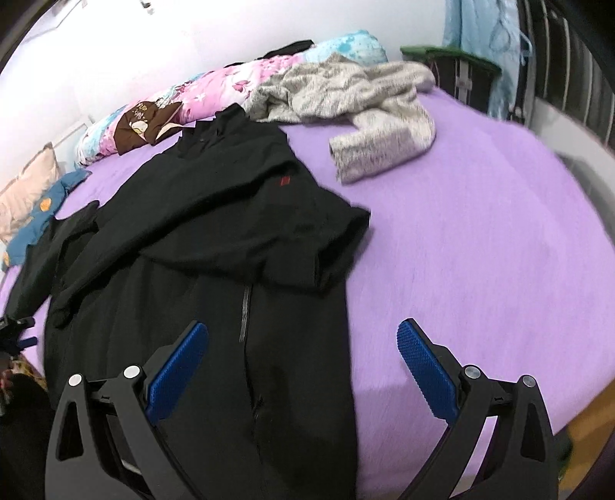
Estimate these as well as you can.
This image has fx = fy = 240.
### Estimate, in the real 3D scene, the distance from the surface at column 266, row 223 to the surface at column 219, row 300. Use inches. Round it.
4

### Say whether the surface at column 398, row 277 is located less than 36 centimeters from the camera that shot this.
yes

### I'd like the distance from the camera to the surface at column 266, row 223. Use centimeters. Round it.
23

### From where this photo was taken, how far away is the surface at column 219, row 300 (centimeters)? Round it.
22

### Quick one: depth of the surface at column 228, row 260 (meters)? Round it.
0.21

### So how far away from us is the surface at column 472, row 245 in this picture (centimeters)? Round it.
21

